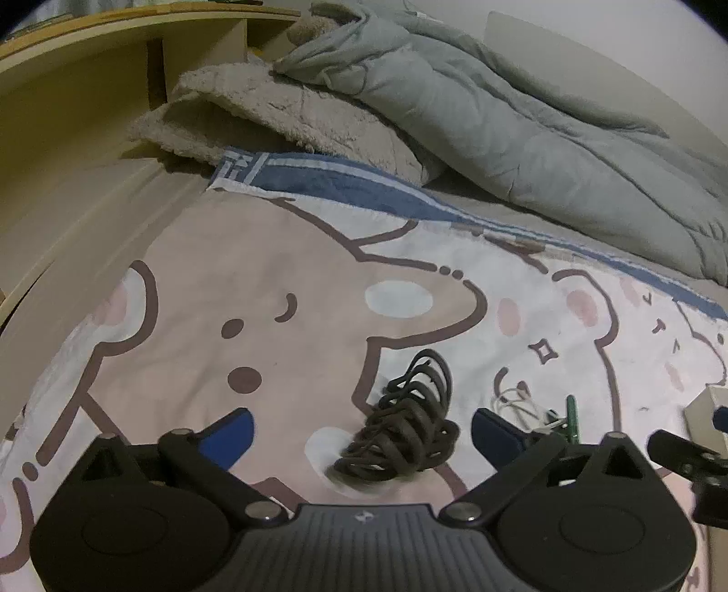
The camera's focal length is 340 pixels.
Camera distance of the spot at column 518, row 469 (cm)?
7.4 cm
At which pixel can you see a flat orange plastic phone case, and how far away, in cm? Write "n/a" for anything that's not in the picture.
n/a
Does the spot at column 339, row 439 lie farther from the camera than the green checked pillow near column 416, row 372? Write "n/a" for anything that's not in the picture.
n/a
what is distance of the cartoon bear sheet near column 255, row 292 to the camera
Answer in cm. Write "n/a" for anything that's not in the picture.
29.0 cm
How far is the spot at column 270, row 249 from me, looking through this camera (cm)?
32.5 cm
